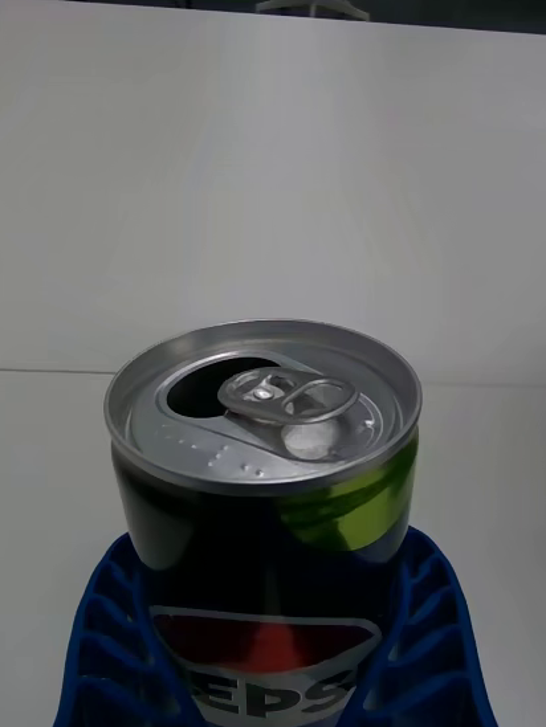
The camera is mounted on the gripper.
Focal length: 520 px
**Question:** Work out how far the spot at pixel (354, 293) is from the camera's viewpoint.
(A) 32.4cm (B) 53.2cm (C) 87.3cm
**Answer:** (A)

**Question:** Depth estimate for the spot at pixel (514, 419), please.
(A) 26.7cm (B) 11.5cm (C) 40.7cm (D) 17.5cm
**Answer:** (A)

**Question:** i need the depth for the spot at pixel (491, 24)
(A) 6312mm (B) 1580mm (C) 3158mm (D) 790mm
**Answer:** (C)

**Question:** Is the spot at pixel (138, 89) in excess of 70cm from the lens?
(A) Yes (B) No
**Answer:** (B)

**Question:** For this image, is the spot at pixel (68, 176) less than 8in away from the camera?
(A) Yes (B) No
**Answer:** (B)

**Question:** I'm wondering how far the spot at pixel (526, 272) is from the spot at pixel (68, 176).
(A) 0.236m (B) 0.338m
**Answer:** (B)

